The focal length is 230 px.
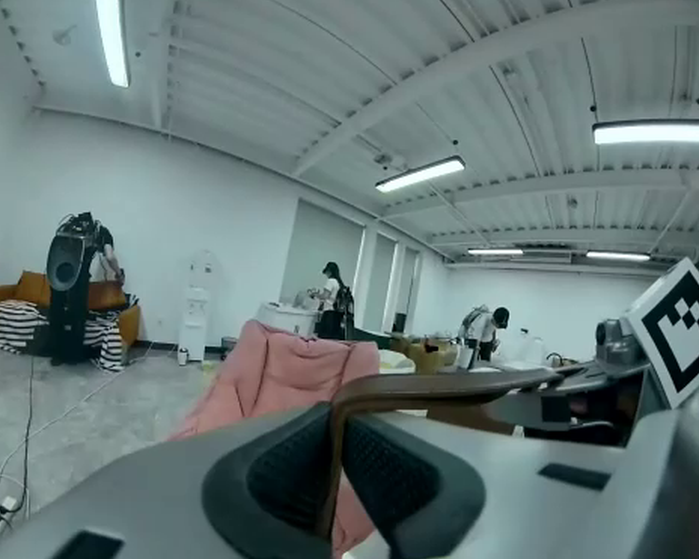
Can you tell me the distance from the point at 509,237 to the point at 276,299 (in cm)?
428.2

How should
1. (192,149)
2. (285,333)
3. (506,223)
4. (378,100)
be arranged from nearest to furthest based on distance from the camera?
(285,333), (378,100), (192,149), (506,223)

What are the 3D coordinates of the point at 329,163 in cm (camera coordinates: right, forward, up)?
(-26.5, 300.3, 163.3)

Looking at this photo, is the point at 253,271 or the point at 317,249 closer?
the point at 253,271

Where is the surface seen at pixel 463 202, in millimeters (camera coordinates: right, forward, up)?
(1649, 3075, 1119)

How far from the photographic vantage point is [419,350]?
365.5 cm

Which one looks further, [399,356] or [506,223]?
[506,223]

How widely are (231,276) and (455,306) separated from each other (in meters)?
5.107

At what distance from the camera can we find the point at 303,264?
3496mm

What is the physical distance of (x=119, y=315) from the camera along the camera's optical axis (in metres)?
1.500

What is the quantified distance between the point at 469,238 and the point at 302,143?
363.2 cm

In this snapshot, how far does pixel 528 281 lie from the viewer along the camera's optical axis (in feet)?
14.331

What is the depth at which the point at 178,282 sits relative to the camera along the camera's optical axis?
2299 mm

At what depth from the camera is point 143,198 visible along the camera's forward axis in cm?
198.9

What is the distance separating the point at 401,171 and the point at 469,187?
99.0 cm

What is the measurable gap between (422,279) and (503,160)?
3252 mm

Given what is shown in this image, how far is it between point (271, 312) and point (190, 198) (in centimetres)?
178.3

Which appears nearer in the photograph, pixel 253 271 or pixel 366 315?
pixel 253 271

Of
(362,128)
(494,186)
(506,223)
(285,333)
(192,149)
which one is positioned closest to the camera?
(285,333)

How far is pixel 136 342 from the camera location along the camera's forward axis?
6.377 ft

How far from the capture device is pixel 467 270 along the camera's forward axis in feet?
17.790

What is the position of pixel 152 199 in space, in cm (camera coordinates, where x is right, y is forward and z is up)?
(-228.8, 206.2, 98.9)

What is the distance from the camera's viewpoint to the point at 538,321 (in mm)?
4076
